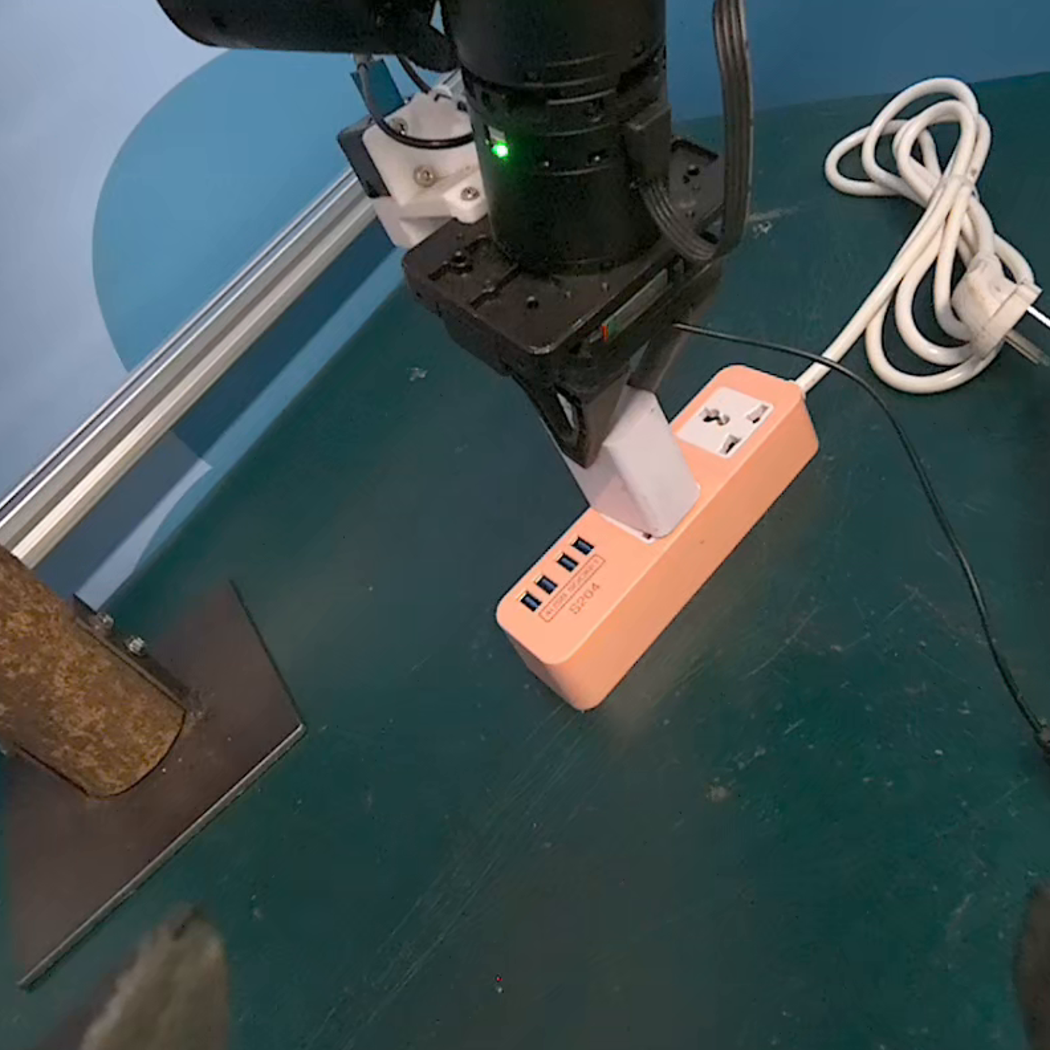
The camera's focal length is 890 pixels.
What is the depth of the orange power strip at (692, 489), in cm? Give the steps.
True span ≈ 15.3 cm
Edge pixels: (534, 671), (786, 381)
Span in pixels = √((786 − 534)² + (671 − 381)²) = 384 px
Distance from the camera = focal length × true span ÷ span in pixels = 890 × 15.3 ÷ 384 = 35.5 cm
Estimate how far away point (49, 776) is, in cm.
42.9
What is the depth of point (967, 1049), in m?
0.230
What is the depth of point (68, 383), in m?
0.524
